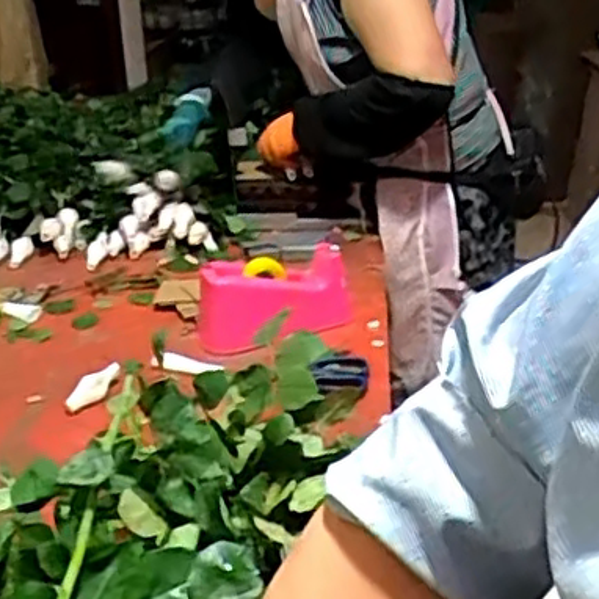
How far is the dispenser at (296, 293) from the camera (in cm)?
121.0
